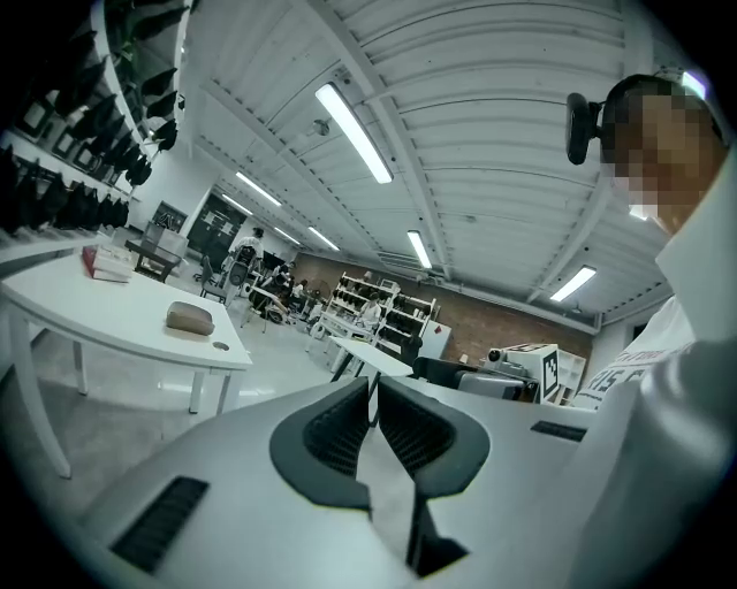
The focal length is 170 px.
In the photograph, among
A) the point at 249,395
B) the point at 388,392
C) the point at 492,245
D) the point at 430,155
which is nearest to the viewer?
the point at 388,392

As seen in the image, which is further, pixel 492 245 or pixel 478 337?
pixel 478 337

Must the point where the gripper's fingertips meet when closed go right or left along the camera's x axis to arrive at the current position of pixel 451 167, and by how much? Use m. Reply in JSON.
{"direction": "right", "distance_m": 0.907}

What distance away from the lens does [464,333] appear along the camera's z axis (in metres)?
3.695

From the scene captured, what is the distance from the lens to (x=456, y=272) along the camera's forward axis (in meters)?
3.899

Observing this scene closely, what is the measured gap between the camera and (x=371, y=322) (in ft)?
10.712

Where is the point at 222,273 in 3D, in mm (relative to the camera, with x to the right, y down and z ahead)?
(-3696, -471, 3588)

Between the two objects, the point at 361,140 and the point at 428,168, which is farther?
the point at 428,168

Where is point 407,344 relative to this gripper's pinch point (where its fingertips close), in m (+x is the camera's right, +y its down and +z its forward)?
(0.526, 0.706, 2.298)

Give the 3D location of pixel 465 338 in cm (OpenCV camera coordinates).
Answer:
(221.7, 108.9, 365.0)

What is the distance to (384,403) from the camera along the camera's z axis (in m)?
0.095

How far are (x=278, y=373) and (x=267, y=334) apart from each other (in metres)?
1.232

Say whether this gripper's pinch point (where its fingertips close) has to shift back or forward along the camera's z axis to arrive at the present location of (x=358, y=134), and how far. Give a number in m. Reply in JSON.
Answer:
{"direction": "forward", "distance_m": 1.178}

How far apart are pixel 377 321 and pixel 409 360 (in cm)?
114.6

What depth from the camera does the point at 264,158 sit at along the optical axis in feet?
8.377

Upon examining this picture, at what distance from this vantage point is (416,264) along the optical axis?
13.848 ft

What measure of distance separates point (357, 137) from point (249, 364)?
1.928 m

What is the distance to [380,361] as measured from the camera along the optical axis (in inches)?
60.87

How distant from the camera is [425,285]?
4.343m

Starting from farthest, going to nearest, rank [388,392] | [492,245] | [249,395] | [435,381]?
[492,245], [249,395], [435,381], [388,392]

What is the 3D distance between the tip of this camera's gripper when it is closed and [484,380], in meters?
0.099

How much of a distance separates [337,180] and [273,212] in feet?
8.575

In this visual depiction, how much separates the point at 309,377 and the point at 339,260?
3.577 meters

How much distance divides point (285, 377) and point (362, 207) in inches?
124.83

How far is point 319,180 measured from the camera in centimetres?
279.1

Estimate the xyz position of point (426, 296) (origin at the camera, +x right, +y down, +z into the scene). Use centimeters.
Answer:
(142.9, 10.9, 425.2)

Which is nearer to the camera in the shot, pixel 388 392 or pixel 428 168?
pixel 388 392
